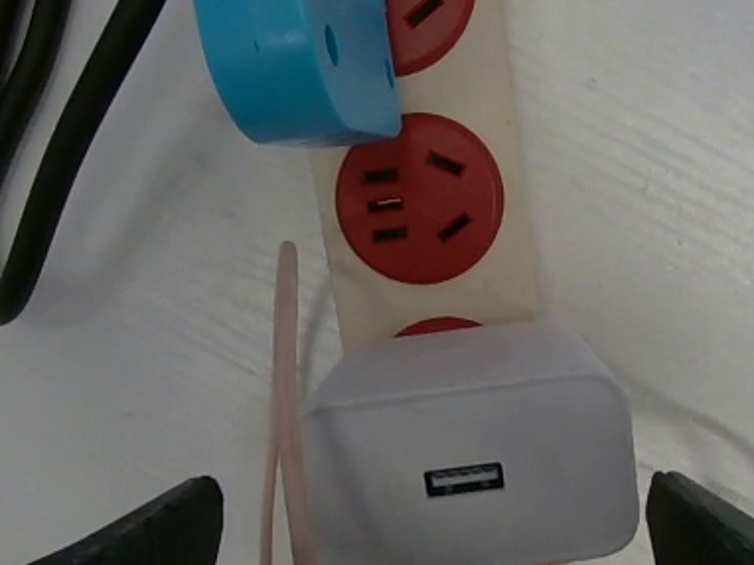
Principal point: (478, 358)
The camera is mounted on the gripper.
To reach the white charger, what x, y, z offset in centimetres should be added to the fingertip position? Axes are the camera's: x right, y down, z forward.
(0.7, -1.0, -3.0)
